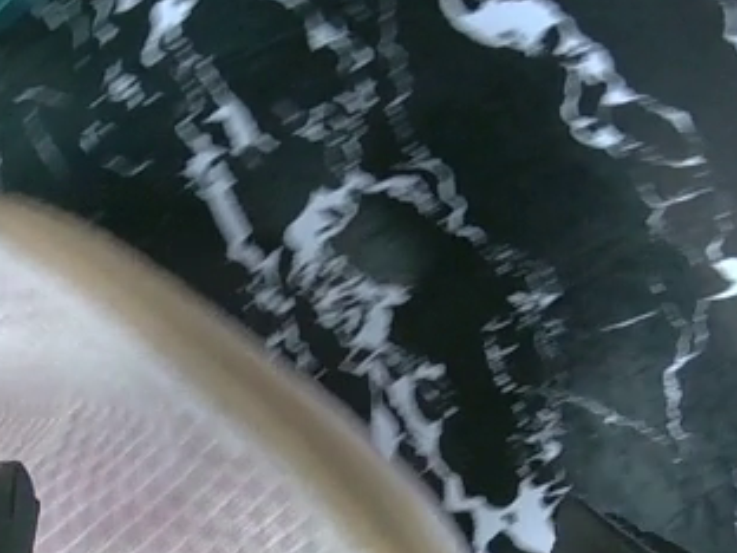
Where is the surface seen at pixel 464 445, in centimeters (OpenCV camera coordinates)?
(3.0, 5.3, 28.8)

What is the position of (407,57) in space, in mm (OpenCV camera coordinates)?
(11, -64, 288)

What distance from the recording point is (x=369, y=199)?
0.289 meters

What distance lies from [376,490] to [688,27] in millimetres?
179

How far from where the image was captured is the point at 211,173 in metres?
0.292

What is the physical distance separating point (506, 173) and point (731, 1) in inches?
3.04

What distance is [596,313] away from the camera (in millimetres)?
284

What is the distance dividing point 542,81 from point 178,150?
0.366ft

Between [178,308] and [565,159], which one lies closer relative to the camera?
[178,308]

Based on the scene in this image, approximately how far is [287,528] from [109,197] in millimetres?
159

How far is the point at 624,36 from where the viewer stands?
283mm

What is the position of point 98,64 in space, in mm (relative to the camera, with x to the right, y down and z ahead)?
(-85, -66, 295)

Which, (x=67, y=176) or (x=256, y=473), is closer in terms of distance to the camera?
(x=256, y=473)

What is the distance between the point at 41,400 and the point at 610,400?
0.174 m

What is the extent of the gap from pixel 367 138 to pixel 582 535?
18.2cm

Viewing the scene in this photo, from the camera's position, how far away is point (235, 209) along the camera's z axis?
0.958 ft

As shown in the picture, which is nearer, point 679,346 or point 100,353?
point 100,353

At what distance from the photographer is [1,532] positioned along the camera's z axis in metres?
0.124

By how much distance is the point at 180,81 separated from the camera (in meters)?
0.293

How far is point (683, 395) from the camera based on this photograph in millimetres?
283

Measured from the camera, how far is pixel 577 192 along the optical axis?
0.284m
